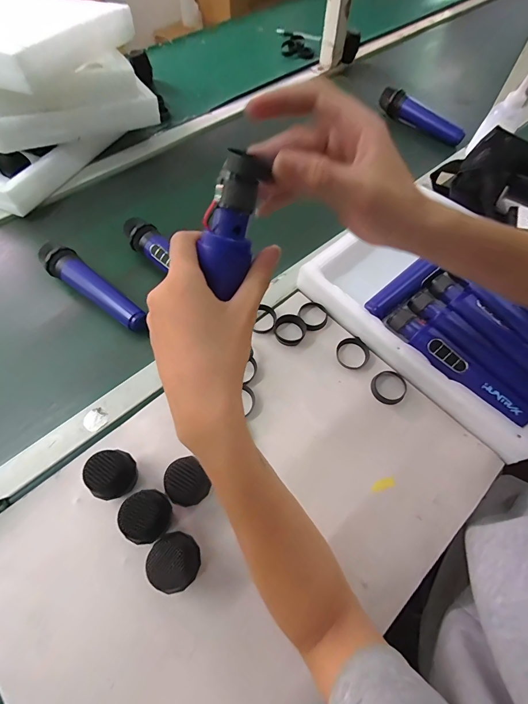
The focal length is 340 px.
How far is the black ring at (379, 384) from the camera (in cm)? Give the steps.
Endpoints: (370, 387), (407, 387)
Real size ≈ 4.8 cm
Size in pixels = 407 - 370 = 37 px
Distance = focal length · real size / size in pixels = 340 · 4.8 / 37 = 44.1 cm
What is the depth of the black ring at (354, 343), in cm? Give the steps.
Endpoints: (335, 353), (370, 353)
Real size ≈ 4.7 cm
Size in pixels = 370 - 335 = 35 px
Distance = focal length · real size / size in pixels = 340 · 4.7 / 35 = 45.7 cm
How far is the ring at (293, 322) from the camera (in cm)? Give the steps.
Endpoints: (272, 330), (306, 330)
Real size ≈ 4.7 cm
Size in pixels = 306 - 272 = 34 px
Distance = focal length · real size / size in pixels = 340 · 4.7 / 34 = 47.0 cm
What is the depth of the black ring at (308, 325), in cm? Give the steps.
Endpoints: (306, 303), (322, 328)
Real size ≈ 4.3 cm
Size in pixels = √((322 - 306)² + (328 - 303)²) = 30 px
Distance = focal length · real size / size in pixels = 340 · 4.3 / 30 = 48.7 cm
